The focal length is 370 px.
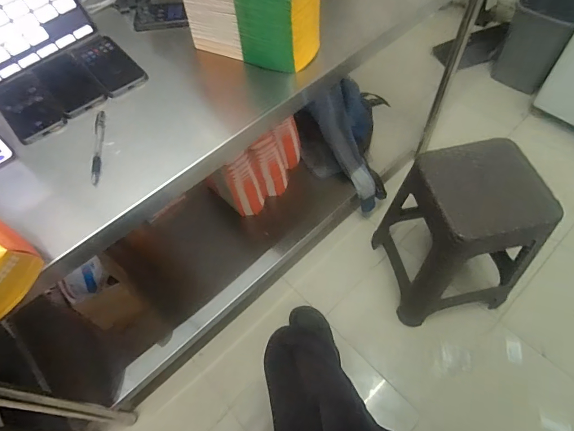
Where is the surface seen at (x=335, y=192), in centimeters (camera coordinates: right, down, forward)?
(16.8, -8.0, 128.7)

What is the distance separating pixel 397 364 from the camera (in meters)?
1.194

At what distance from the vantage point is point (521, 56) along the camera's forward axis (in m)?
1.541

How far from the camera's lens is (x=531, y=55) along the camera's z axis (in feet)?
4.921

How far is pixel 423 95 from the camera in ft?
6.331

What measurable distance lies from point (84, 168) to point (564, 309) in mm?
1745

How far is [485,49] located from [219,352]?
5.567ft

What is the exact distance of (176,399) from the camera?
1149 mm

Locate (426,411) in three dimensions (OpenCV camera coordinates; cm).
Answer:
(40.7, 57.1, 109.0)

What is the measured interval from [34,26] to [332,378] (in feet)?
2.752

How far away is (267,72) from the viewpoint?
2.292 feet

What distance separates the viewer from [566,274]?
1488mm

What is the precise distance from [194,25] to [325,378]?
667mm

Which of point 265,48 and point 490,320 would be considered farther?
point 490,320

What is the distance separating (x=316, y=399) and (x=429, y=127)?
1.136 metres

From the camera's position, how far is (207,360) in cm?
118.7

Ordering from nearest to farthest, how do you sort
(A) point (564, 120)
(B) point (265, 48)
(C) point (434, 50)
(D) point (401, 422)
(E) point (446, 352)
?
(B) point (265, 48) < (D) point (401, 422) < (E) point (446, 352) < (A) point (564, 120) < (C) point (434, 50)

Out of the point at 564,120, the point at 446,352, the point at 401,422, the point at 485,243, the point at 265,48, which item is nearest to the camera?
the point at 265,48

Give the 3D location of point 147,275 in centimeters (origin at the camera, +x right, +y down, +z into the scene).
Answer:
(-49.2, 21.0, 131.9)

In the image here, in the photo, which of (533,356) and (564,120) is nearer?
(533,356)

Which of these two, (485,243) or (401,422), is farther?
(401,422)

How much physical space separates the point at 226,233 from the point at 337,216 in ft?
1.280

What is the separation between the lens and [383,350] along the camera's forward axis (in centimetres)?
122.3
